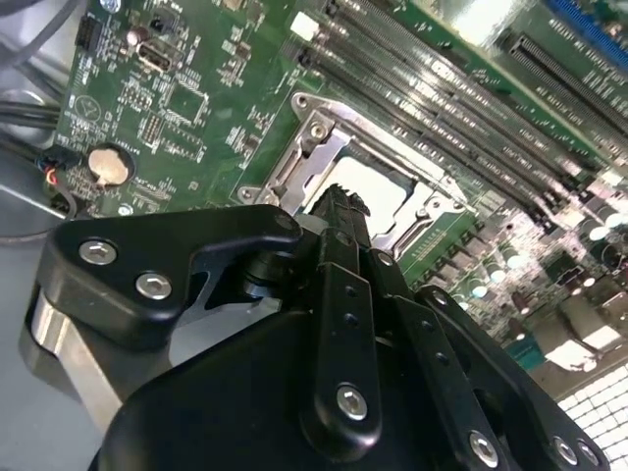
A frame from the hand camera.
Who's farther from the camera here, point (514, 151) or point (442, 414)?

point (514, 151)

Who's farther from the camera here, point (53, 273) or point (483, 89)?

point (483, 89)

Who's farther from the camera here, point (607, 176) or point (201, 309)?

point (607, 176)

Would you say point (543, 130) sits under 3 inches away from the camera? Answer yes or no.

No.

Straight-line distance, point (201, 309) to point (442, 414) (inches)? Digits only.

2.3

